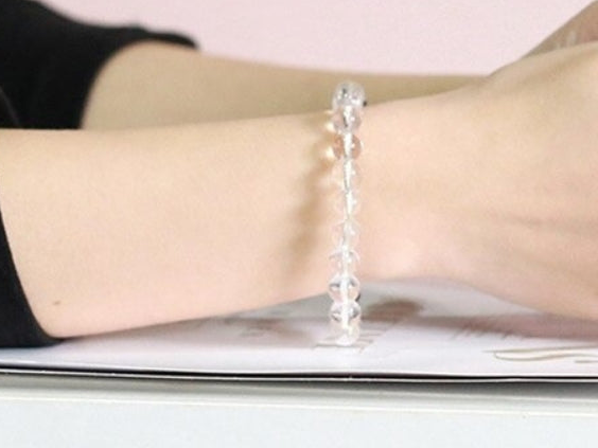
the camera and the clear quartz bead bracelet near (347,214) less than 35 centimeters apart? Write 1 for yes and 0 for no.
0

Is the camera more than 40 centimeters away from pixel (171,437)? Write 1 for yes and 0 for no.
1

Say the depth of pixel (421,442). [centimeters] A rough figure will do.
It's about 65 centimeters away.

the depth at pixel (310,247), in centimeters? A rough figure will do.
It's about 73 centimeters away.

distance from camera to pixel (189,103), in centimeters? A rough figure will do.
96 centimeters from the camera.

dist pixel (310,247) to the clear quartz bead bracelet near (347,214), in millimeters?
Around 16 millimeters.

